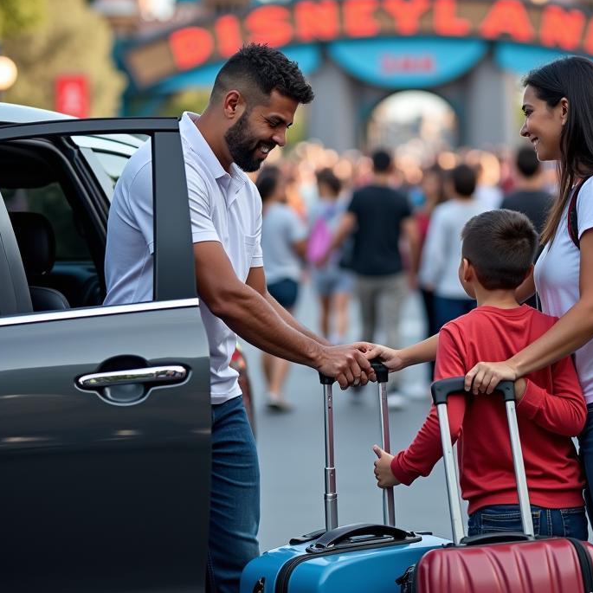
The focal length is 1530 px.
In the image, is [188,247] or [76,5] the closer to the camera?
[188,247]

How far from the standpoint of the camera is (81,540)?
10.8ft

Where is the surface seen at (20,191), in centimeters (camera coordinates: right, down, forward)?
(-89, -34, 497)

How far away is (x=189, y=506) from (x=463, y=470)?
0.79 metres

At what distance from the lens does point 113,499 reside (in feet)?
10.8

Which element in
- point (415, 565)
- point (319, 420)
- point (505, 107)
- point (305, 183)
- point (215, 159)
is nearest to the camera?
point (415, 565)

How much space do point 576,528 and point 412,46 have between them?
5105 cm

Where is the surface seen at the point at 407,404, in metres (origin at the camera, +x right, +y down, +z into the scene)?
(0.85, 0.83, 11.78)

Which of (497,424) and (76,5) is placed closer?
(497,424)

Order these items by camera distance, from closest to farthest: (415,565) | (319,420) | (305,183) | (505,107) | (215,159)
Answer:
(415,565), (215,159), (319,420), (305,183), (505,107)

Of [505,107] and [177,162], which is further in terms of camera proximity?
[505,107]

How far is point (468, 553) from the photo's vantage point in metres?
3.18

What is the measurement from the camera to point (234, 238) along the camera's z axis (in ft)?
12.6

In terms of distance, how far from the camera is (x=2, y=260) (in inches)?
149

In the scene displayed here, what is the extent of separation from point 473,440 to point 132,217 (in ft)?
3.22

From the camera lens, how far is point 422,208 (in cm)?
2059

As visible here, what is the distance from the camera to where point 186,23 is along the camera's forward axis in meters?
51.5

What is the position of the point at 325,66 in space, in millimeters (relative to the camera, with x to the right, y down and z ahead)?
(1084, -8480, 56302)

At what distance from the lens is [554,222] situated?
3.90 metres

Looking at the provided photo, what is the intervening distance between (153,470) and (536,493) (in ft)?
3.21

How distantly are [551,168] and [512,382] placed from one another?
11613 millimetres

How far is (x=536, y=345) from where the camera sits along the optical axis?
363cm

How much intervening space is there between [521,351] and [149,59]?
162ft
